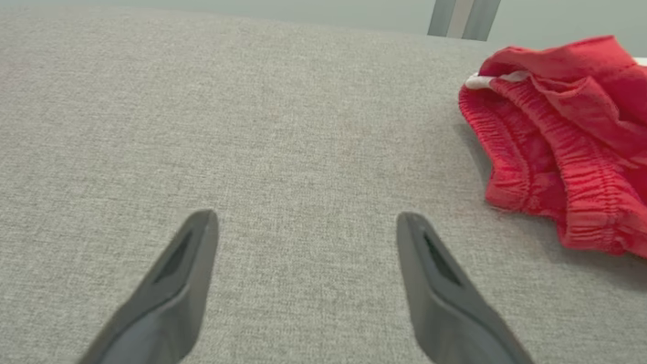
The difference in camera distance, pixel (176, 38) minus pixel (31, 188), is 5.9 inches.
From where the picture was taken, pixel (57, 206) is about 7.9 inches away.
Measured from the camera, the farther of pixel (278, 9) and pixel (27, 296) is pixel (278, 9).
